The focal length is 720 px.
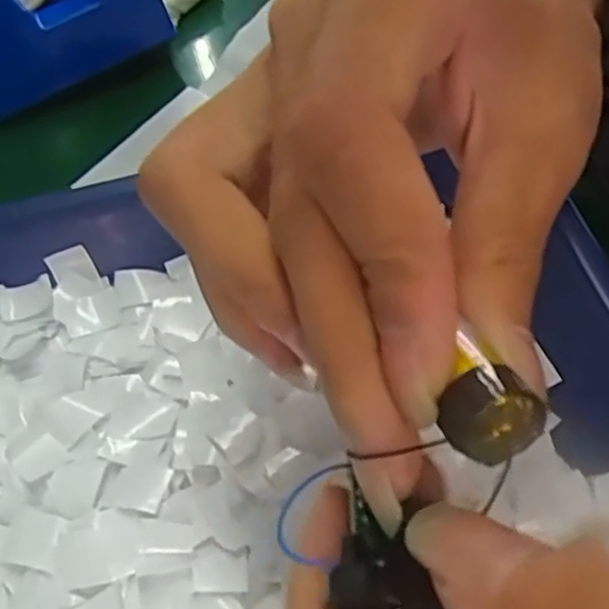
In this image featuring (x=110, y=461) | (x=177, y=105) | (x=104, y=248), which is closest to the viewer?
(x=110, y=461)

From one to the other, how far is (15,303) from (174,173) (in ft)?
0.481

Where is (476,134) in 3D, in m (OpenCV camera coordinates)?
(0.036, -0.036, 0.149)

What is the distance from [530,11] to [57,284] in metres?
0.185

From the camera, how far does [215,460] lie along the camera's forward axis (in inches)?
8.59

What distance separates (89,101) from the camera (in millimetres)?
330

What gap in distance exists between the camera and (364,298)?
0.122 metres

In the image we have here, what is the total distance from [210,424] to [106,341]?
52 mm

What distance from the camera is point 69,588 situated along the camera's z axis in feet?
0.651

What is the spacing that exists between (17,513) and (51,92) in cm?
19.0

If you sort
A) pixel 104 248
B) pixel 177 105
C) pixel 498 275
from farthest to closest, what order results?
1. pixel 177 105
2. pixel 104 248
3. pixel 498 275

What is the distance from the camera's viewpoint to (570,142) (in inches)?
5.85

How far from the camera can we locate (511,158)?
0.477ft

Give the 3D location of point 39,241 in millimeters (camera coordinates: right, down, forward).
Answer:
(-96, -23, 253)

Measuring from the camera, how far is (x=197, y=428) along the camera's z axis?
226 mm

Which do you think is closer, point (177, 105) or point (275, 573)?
point (275, 573)

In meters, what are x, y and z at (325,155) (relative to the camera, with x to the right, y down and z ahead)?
(0.003, -0.024, 0.112)

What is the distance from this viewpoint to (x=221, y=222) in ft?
0.454

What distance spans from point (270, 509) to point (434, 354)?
0.369 feet

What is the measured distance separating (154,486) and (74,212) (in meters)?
0.103

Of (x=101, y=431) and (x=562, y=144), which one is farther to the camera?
(x=101, y=431)

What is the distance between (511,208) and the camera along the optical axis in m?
0.142

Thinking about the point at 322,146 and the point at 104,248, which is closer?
the point at 322,146
